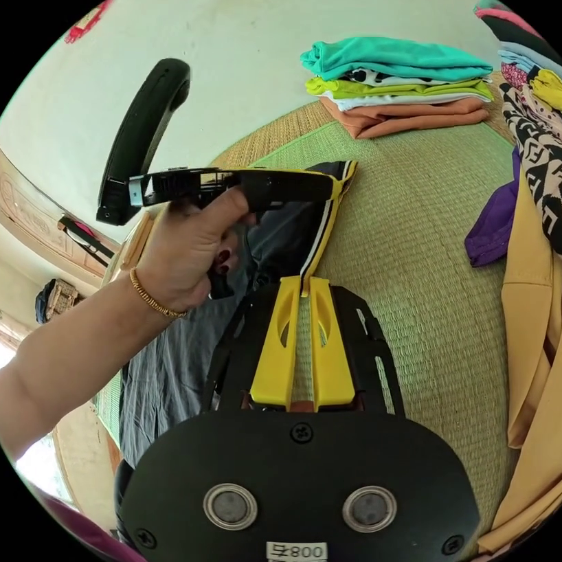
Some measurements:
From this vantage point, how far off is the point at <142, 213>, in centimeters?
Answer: 81.5
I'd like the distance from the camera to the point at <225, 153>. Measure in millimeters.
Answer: 584
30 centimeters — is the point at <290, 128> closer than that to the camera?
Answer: no
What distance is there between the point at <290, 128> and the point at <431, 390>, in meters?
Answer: 0.578
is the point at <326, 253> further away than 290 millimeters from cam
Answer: no
